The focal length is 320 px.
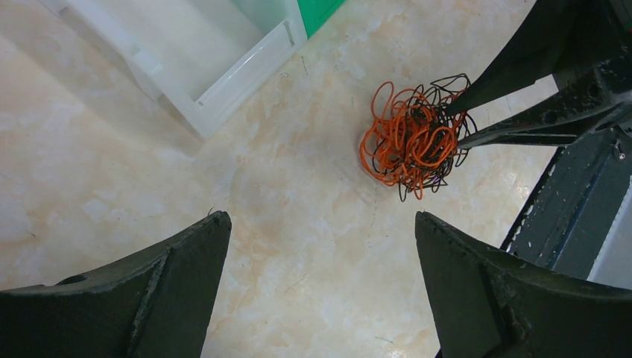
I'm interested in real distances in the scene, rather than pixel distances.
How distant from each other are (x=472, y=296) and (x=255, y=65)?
21.3cm

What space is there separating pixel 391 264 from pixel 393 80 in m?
0.18

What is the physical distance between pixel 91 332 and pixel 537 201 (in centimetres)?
43.4

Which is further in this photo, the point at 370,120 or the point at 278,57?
the point at 370,120

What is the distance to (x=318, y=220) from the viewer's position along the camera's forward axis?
29.0 cm

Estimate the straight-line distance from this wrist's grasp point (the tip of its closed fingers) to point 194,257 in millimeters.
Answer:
59

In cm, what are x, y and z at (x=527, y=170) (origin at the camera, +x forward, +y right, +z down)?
(37.7, 24.3, -1.0)

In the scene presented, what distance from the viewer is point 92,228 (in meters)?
0.23

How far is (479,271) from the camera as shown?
0.293ft

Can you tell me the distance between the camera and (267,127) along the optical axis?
0.924ft

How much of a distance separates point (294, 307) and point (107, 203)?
6.65 inches

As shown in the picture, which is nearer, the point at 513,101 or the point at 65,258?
the point at 65,258

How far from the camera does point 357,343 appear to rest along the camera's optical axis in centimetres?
29.2

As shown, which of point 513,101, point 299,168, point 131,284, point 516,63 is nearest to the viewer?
point 131,284

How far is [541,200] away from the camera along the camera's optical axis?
0.38m

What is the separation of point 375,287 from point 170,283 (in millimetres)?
242

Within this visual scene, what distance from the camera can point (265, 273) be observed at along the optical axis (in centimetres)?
27.1

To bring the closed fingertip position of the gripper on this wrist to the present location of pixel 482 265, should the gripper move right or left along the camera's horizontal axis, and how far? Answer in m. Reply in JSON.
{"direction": "right", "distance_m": 0.046}

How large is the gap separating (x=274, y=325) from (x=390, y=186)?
0.16 meters

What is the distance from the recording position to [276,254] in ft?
0.90

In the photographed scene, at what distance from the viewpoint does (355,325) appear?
0.29 m

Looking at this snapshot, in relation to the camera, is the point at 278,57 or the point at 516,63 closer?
the point at 516,63

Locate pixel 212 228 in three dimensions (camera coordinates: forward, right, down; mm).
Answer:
(126, -43, 19)

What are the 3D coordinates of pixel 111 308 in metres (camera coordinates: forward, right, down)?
(0.067, -0.044, 0.027)

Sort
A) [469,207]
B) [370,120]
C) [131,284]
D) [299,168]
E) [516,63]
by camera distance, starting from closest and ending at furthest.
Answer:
[131,284] → [516,63] → [299,168] → [370,120] → [469,207]

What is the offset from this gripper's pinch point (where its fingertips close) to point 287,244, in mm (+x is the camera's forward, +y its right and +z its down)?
(129, -29, 37)

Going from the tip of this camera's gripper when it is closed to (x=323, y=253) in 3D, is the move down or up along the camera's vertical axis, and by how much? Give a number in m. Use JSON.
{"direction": "down", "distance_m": 0.048}
